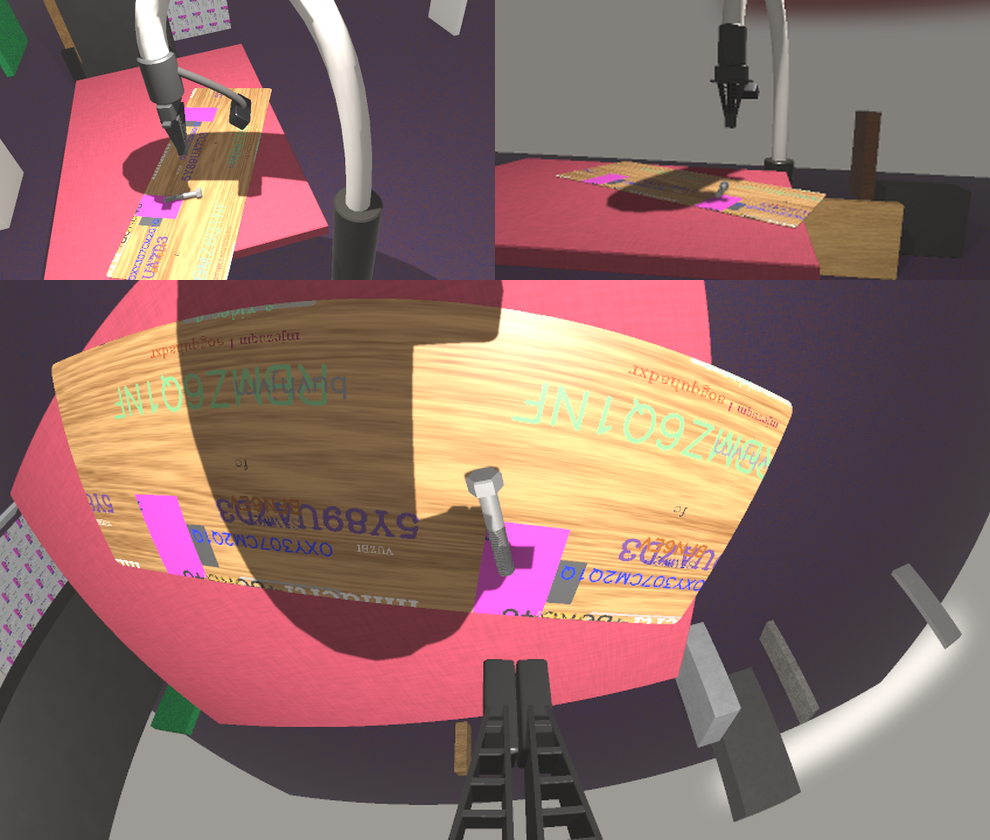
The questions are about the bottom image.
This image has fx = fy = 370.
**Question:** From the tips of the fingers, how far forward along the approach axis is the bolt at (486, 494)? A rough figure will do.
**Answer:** 12 cm from the fingertips.

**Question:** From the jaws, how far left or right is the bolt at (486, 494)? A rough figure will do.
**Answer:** My estimate is 1 cm left.

